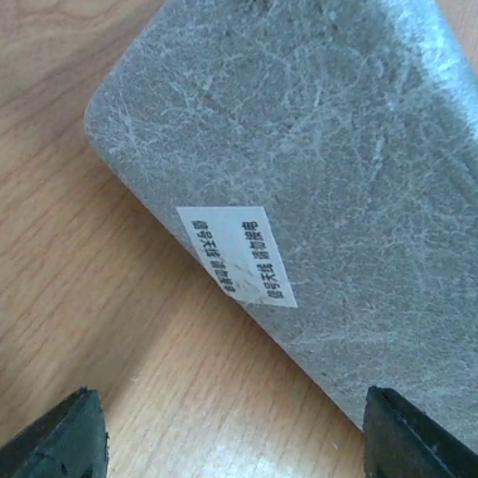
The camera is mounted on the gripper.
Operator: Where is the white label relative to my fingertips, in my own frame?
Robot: left 0.0 inches / up 1.1 inches / forward 0.8 inches
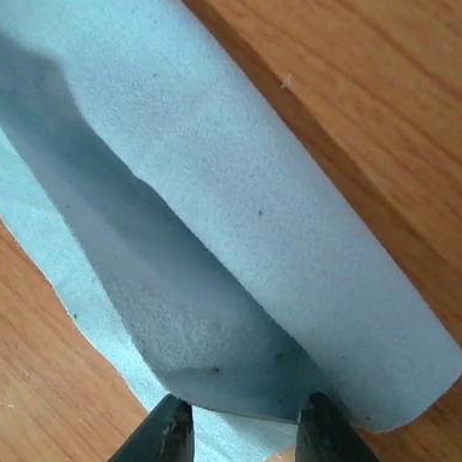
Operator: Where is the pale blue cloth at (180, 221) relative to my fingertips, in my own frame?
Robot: left 0.5 inches / up 1.4 inches / forward 0.6 inches
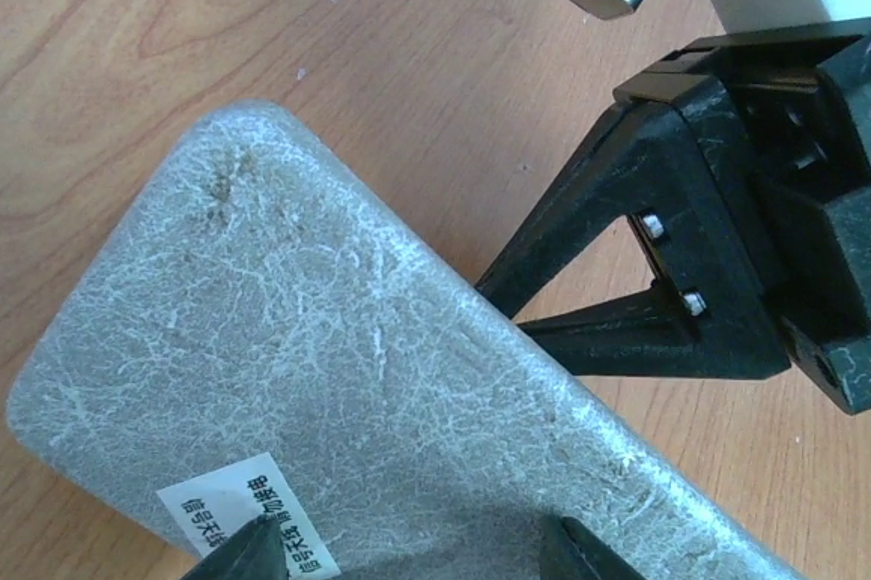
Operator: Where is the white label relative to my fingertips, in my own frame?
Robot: left 1.3 inches / up 0.3 inches / forward 0.2 inches
